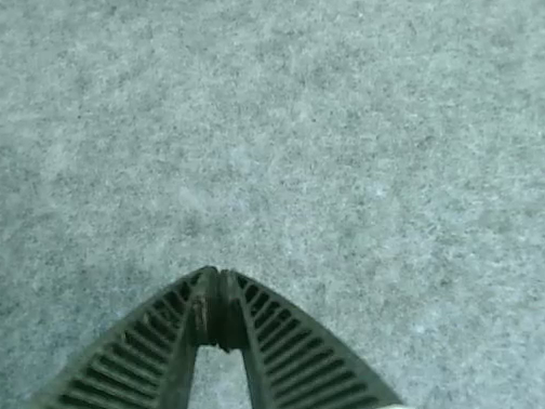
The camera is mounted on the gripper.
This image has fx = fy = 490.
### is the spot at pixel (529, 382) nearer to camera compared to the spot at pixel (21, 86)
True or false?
true

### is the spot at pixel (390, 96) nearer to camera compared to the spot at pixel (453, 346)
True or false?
false

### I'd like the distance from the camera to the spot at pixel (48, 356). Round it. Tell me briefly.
Its depth is about 16 cm.

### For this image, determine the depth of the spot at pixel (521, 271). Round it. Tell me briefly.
I'd say 17 cm.

